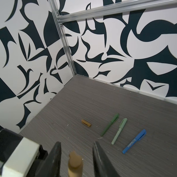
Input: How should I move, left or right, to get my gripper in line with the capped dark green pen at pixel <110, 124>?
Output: Right.
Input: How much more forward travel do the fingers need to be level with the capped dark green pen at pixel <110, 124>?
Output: Roughly 301 millimetres.
